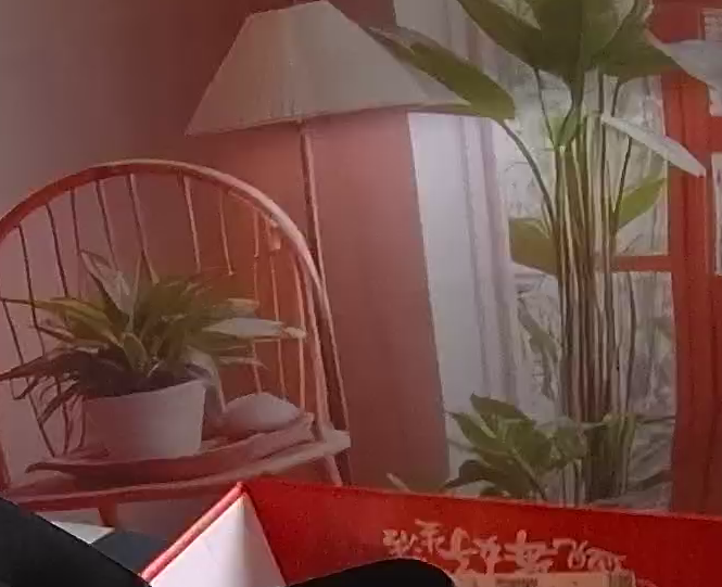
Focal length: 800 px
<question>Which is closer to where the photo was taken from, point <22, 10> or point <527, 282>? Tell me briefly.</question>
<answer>Should be point <22, 10>.</answer>
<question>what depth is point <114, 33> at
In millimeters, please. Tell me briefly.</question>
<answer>Estimated at 804 millimetres.</answer>
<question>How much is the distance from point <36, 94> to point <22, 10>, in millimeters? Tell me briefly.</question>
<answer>Somewhere around 98 millimetres.</answer>
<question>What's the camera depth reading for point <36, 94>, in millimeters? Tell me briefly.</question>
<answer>Approximately 810 millimetres.</answer>
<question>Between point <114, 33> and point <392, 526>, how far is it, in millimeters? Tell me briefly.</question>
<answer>The distance is about 616 millimetres.</answer>
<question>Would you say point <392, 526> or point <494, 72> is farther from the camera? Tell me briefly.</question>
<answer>That would be point <494, 72>.</answer>
